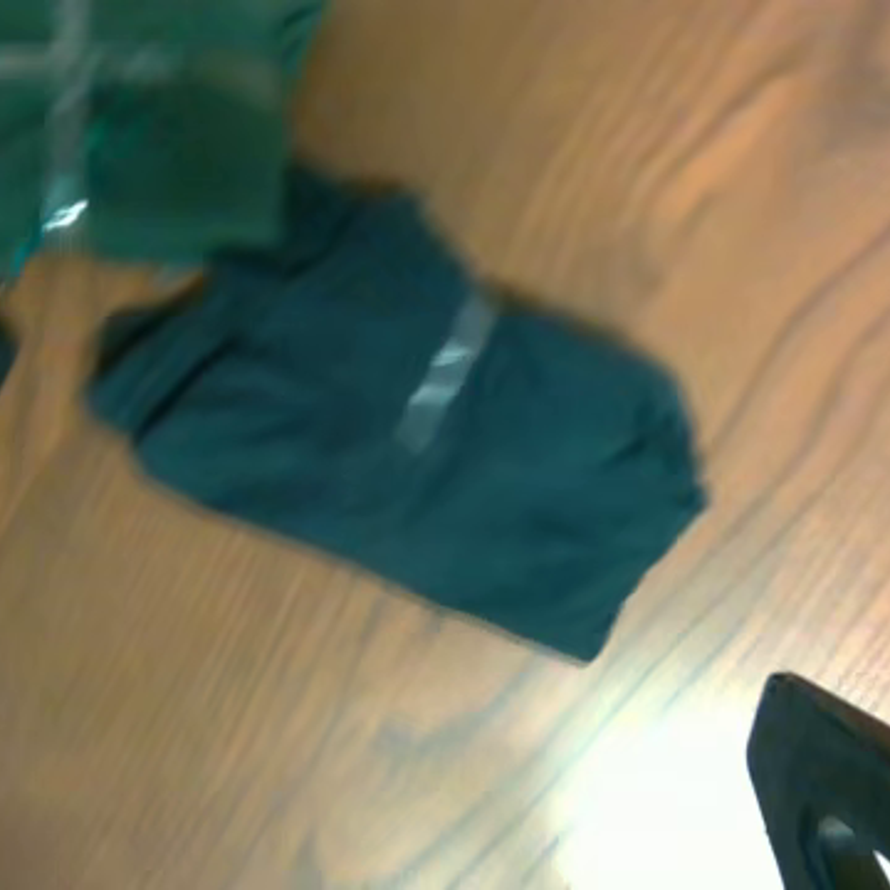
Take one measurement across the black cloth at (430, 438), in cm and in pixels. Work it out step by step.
True size ≈ 19.7 cm
Endpoints: (204, 285), (638, 580)
Size in the image = √((638 - 204)² + (580 - 285)²) = 525 px
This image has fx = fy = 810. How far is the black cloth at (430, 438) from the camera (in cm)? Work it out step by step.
Depth = focal length · true size / size in the image = 810 · 19.7 / 525 = 30.4 cm
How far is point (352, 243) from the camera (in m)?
0.308
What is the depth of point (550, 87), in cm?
32.3
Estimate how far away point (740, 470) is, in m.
0.310
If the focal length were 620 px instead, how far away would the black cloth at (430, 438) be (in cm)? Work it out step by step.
Depth = focal length · true size / size in the image = 620 · 19.7 / 525 = 23.3 cm
